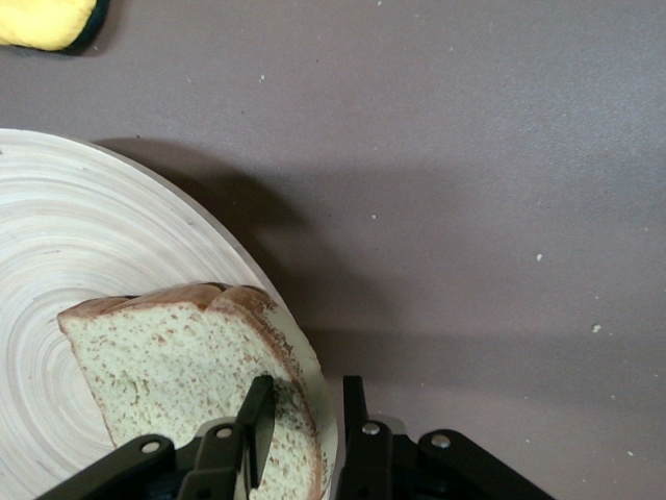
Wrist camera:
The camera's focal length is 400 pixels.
Prompt: Is the spot at pixel (67, 250) at a shallower depth than the spot at pixel (485, 191)? True or false?
Response: False.

Prompt: What's the distance from my viewpoint to the spot at pixel (563, 439)? Tell me briefly.
Response: The spot at pixel (563, 439) sits about 19.3 centimeters away.

Prompt: i need the depth for the spot at pixel (373, 375)
Tell me briefly.
Response: The camera is 20.8 centimeters from the spot at pixel (373, 375).

Prompt: Work out how far the spot at pixel (572, 134) is from the camera's viewpoint. Tell me briefly.
Response: That's 16.7 centimeters.

